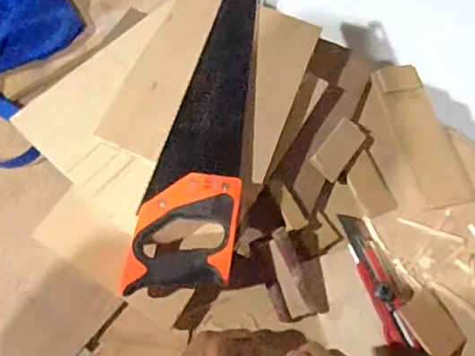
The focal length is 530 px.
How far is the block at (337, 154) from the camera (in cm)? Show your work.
Edge pixels: (357, 125), (320, 173)
Physical size ≈ 8.2 cm
Size in the image = √((357 - 320)² + (173 - 125)²) = 61 px
Distance from the camera = focal length · physical size / size in the image = 530 · 8.2 / 61 = 71.2 cm
